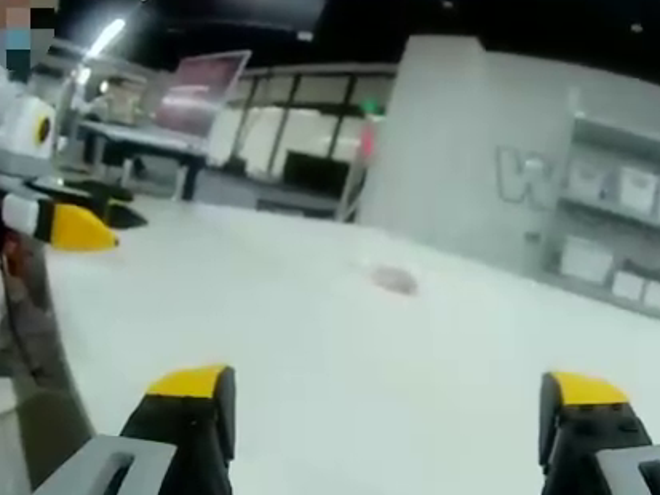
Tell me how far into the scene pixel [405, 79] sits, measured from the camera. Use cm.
From the viewpoint of this photo, pixel [405, 79] is 294 cm away.
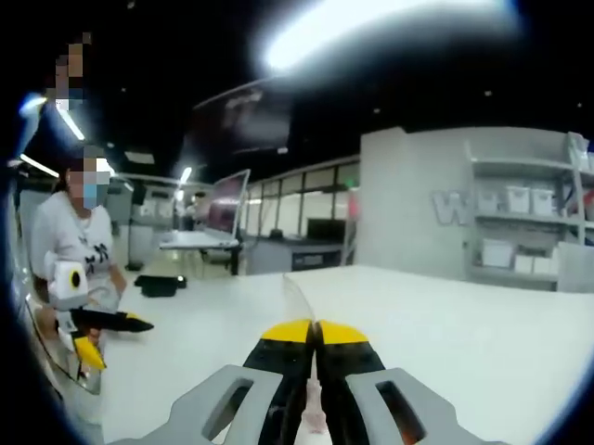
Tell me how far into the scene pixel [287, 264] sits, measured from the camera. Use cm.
From the viewpoint of this photo, pixel [287, 264] is 230 cm away.
